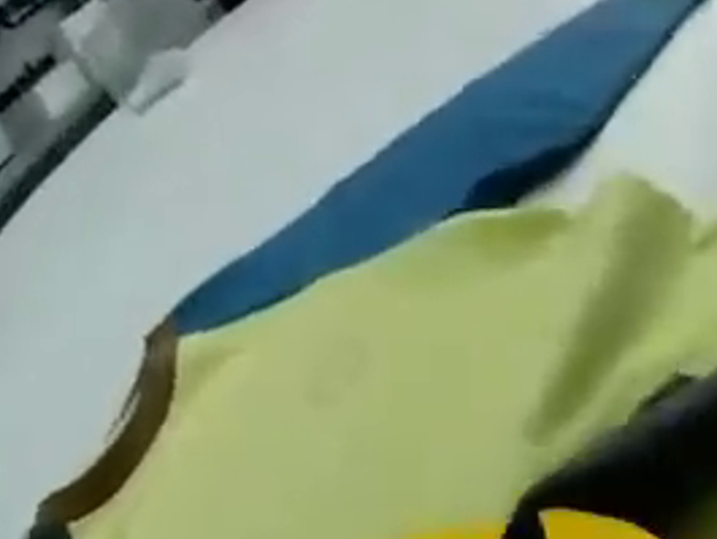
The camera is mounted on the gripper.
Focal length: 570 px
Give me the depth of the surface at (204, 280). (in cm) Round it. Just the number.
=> 36
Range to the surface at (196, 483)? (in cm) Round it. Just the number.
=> 23
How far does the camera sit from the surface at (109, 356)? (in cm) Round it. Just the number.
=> 36
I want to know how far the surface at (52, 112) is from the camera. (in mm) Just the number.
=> 1987
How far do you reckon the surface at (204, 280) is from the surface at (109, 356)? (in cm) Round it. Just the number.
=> 8
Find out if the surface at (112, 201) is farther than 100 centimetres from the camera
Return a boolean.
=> False
